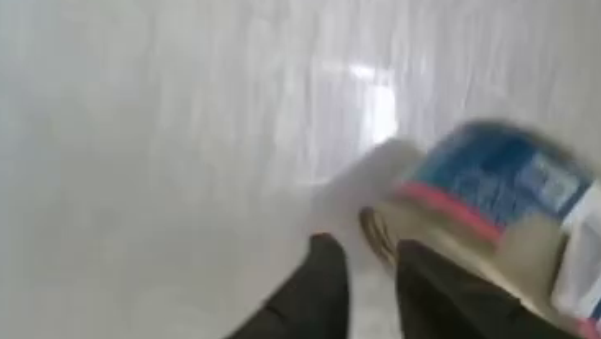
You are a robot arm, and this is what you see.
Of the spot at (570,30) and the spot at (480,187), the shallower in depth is the spot at (480,187).
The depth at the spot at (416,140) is 20.3 cm.
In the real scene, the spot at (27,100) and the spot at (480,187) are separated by 14.8 cm, point to point.
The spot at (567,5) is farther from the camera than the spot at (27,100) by 3.2 cm.
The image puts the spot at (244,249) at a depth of 19.2 cm.
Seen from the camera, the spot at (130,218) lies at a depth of 18.6 cm.
